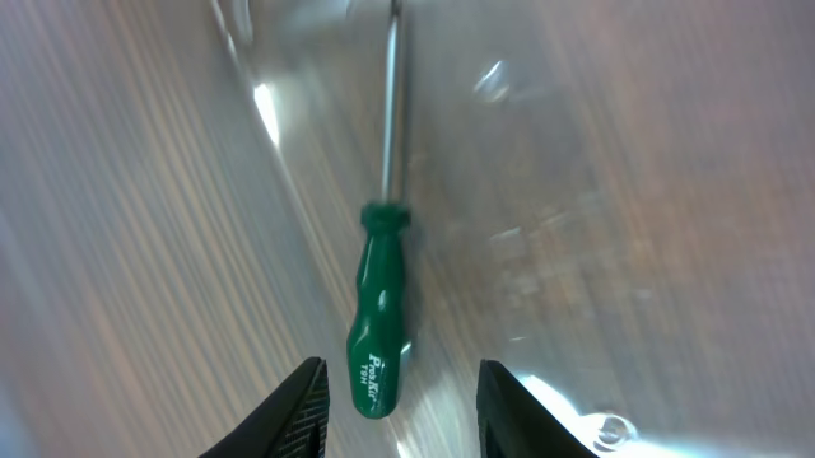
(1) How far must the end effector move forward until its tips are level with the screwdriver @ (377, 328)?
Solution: About 33 mm
